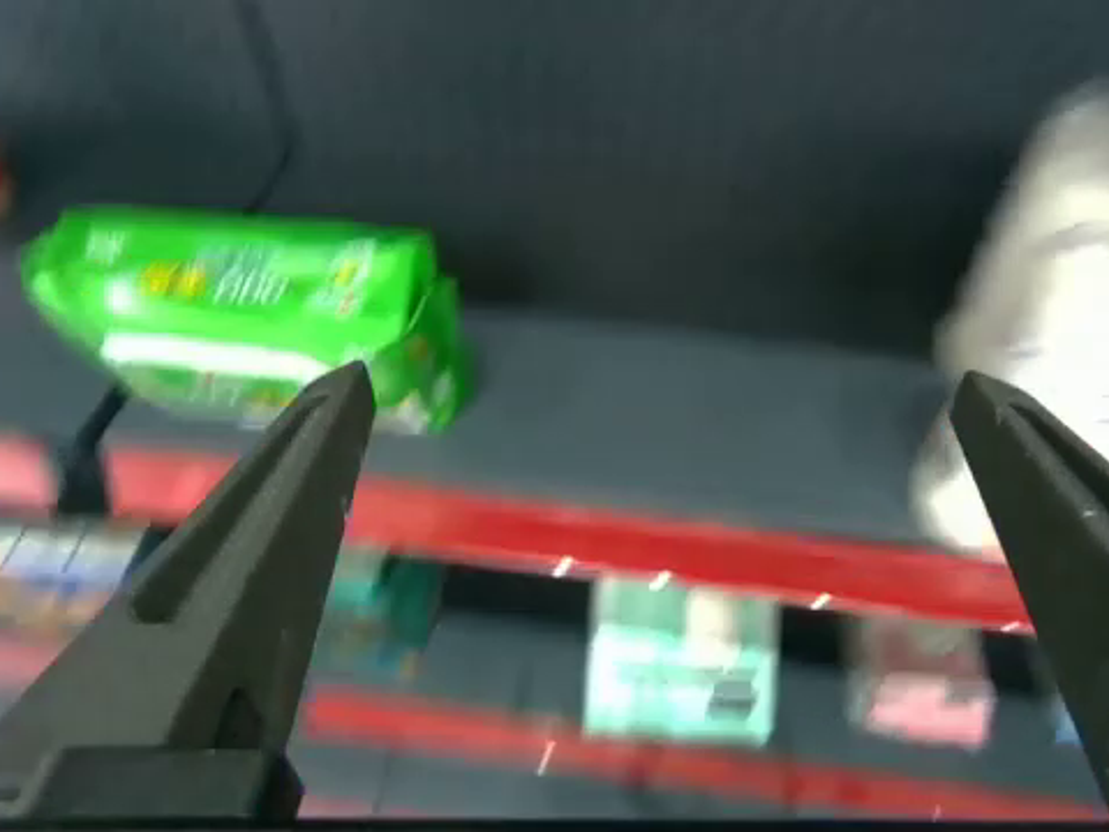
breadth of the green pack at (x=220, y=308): 4.0 in
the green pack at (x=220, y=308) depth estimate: 13.6 in
